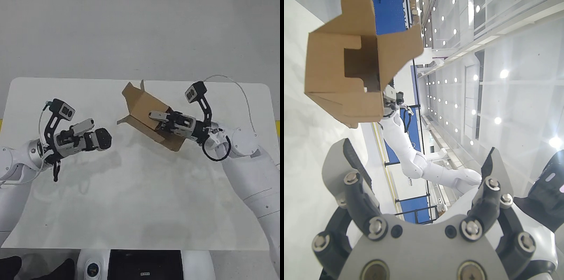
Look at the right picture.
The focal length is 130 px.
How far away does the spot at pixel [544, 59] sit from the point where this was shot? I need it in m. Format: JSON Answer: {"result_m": 2.897}
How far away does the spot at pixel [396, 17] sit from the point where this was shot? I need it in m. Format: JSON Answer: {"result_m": 2.366}
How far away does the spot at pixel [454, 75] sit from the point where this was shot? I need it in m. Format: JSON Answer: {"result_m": 6.241}
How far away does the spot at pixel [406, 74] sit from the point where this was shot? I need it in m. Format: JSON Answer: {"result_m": 2.760}
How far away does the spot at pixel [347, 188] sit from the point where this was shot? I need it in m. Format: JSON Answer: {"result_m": 0.069}
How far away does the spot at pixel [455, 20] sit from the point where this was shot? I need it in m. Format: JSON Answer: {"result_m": 5.076}
